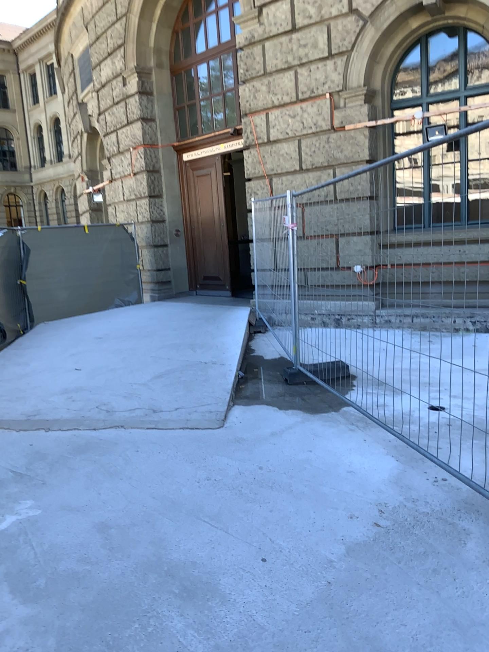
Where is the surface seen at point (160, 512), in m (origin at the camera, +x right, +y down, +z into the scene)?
(-0.47, 1.03, 2.99)

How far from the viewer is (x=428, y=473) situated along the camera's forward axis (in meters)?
3.35

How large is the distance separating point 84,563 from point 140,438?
1717 mm

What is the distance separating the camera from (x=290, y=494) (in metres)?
3.14

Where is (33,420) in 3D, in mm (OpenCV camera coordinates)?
(-1853, 839, 4750)

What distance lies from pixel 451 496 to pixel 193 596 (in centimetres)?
157

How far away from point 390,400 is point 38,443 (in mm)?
2938

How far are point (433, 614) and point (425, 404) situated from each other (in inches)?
98.8

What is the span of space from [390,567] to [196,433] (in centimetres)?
219

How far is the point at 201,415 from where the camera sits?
183 inches

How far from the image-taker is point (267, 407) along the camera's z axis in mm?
4855

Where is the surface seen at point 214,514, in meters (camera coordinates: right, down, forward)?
(-0.17, 1.03, 2.94)

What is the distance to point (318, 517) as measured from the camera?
2.85m

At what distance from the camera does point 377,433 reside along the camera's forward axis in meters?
4.16

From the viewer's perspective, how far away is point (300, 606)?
216 centimetres

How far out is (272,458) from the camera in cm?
370

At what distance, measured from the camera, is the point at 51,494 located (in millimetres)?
3295
